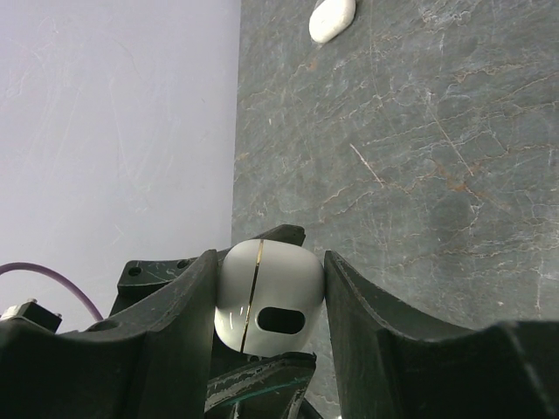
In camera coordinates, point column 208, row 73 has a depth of 70.1 centimetres.
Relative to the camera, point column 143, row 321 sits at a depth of 7.6 centimetres.
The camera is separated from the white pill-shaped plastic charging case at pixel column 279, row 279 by 13.5 centimetres.
